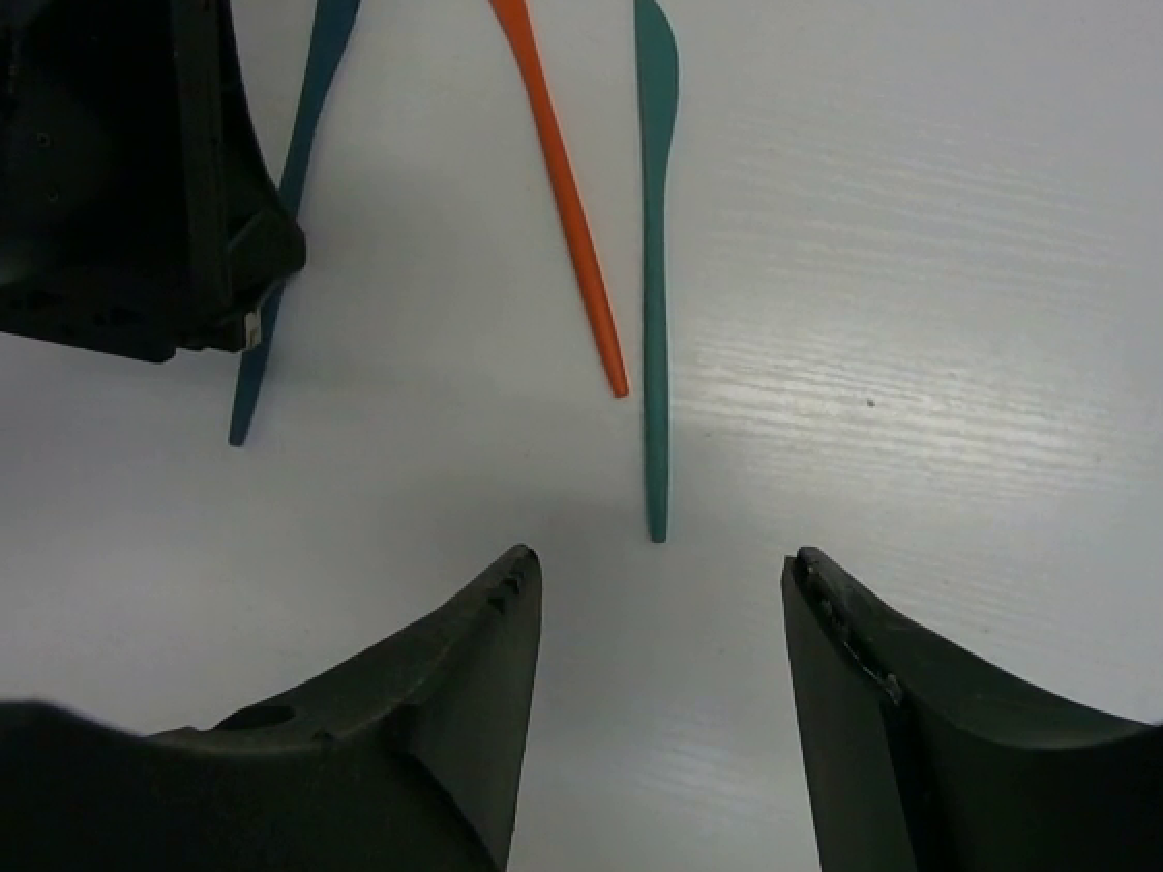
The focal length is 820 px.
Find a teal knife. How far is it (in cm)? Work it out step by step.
Position in the image: (654, 266)
Edges: (655, 0), (666, 532)
Apparent size = √((666 - 655)² + (532 - 0)²) = 532 px
Actual size ≈ 18.0 cm
Depth = focal length × actual size / apparent size = 820 × 18.0 / 532 = 27.7 cm
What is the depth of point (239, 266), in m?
0.232
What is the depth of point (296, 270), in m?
0.272
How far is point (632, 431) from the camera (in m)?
0.276
